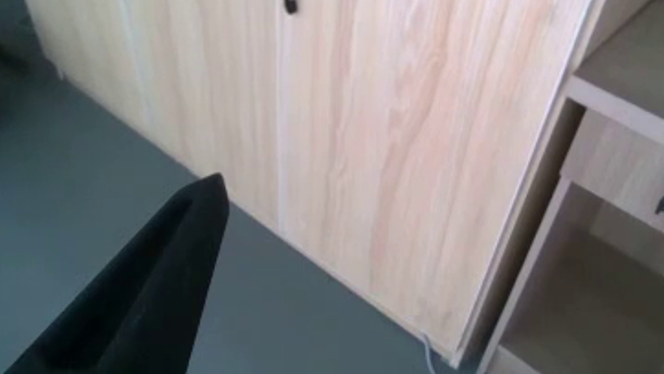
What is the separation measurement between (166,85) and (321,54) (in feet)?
1.42

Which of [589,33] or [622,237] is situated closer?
[589,33]

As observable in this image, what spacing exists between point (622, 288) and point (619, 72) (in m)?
0.57

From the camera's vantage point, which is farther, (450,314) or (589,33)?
(450,314)

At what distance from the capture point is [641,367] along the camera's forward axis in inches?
37.88

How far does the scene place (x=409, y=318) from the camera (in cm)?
104.5

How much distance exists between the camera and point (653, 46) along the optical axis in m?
0.68

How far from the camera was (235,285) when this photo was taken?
116.6 cm

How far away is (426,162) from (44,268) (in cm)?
74.7

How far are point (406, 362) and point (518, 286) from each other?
0.957 ft

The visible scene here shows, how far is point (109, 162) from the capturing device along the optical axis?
133.4 cm

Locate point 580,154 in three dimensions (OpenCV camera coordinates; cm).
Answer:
(28.7, -3.7, 68.1)

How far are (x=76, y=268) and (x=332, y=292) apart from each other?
1.535 feet

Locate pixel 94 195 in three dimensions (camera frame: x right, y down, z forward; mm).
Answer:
(-469, 20, 1272)

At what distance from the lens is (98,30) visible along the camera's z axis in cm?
123.3

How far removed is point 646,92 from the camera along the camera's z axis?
61.8 centimetres

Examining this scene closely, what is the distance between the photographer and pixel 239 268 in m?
1.19

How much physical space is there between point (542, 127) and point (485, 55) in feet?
0.34

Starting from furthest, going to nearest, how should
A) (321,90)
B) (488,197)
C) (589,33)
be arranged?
1. (321,90)
2. (488,197)
3. (589,33)

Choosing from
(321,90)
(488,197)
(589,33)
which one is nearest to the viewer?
(589,33)

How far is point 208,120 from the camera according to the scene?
1.14 m

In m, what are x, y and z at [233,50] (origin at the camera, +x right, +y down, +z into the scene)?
(-0.150, -0.211, 0.982)

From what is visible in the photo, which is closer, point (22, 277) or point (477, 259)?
point (477, 259)
